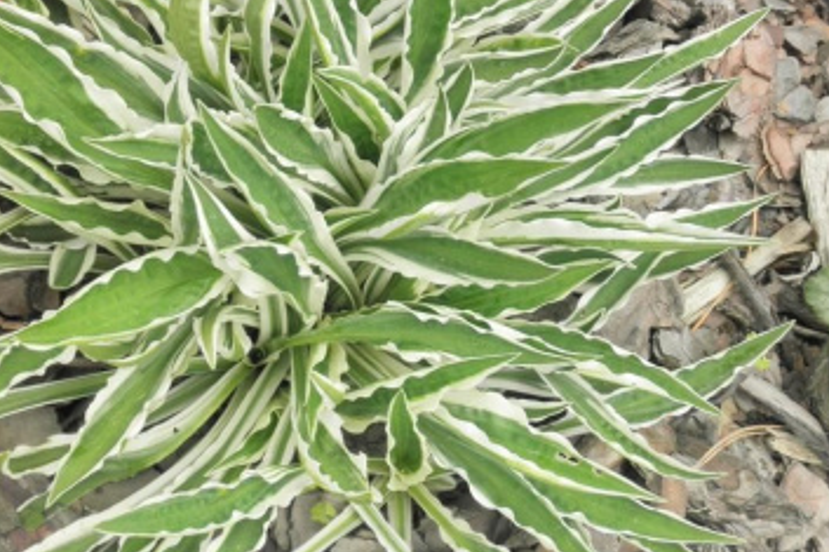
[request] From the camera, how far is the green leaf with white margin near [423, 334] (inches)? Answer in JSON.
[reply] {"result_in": 26.6}
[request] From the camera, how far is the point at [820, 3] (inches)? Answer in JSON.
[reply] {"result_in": 36.9}
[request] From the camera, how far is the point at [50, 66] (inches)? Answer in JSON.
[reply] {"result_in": 26.4}
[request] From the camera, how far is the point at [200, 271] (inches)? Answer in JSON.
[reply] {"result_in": 26.7}
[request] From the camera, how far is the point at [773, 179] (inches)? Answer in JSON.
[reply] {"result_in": 35.0}
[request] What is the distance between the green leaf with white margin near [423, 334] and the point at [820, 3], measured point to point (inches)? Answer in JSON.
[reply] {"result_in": 15.4}
